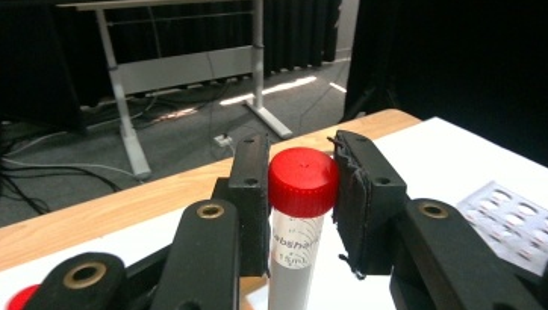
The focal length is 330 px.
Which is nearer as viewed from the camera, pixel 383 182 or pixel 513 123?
pixel 383 182

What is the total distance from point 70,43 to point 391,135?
1848 mm

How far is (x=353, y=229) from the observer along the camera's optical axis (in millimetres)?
78

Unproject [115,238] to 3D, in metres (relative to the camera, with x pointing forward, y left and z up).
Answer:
(0.368, 0.177, -0.093)

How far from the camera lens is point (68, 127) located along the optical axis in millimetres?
1503

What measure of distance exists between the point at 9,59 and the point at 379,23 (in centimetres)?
160.2

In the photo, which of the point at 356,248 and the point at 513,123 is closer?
the point at 356,248

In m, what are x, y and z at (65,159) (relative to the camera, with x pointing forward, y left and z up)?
(1.546, 0.989, -0.022)

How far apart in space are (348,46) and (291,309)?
2.898 metres

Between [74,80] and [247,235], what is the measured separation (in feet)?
7.047

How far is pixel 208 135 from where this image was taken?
174.1 cm

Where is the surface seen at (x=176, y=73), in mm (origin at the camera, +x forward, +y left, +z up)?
(1658, 496, 416)

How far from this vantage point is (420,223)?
6.2 centimetres

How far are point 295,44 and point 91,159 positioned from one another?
1.590 meters

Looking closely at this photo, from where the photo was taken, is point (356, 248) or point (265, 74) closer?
point (356, 248)

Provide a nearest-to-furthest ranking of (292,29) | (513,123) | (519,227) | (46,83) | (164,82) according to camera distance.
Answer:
(519,227)
(513,123)
(46,83)
(164,82)
(292,29)

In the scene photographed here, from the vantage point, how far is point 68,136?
171.1cm

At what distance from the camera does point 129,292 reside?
6.2 centimetres

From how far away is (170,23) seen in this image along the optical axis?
1.844 meters

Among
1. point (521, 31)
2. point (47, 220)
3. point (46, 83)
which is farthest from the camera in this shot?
point (46, 83)

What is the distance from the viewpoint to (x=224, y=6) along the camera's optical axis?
6.471ft

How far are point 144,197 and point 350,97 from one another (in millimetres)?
1349

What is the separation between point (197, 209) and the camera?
6.8cm
